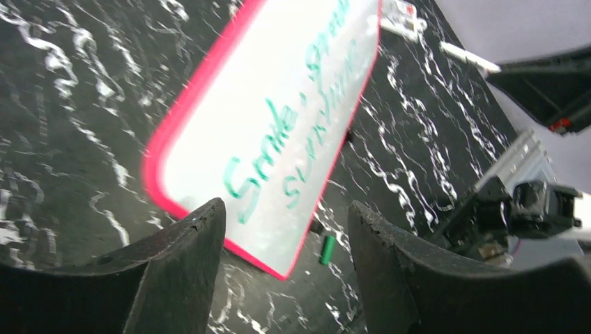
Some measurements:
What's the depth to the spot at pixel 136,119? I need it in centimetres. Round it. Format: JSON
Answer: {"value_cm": 38}
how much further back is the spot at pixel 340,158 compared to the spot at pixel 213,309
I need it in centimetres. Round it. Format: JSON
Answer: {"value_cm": 11}
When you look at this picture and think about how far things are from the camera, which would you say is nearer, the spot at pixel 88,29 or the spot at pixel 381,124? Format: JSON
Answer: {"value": "spot at pixel 88,29"}
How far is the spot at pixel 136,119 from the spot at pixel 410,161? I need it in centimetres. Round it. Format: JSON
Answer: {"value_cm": 44}
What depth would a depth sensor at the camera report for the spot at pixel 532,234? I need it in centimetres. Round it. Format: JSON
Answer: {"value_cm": 46}
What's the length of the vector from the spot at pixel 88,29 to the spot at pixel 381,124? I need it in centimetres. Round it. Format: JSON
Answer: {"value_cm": 46}
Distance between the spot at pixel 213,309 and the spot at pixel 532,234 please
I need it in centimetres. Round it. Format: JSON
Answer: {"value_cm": 49}
